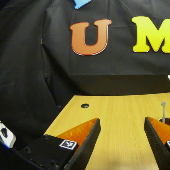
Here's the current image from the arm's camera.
Q1. Depth of the surface at column 155, row 110 from the viewer? Report lengths in cm. Leave out the unit.
A1. 40.8

Q2. I'm wondering how far the surface at column 125, row 43 is from the surface at column 122, row 63. Report lengths in cm. Leave out the unit.
A2. 15.8

Q3. How far back from the lens is the surface at column 125, row 43? Report lengths in cm. Leave out the unit.
A3. 54.0

Q4. What depth does the camera see the surface at column 81, row 94 at? Report lengths in cm. Leave out the unit.
A4. 78.8

Q5. What distance is there between the surface at column 156, row 127 and the surface at column 81, row 94? Report lengths in cm. Leave out the unit.
A5. 70.9

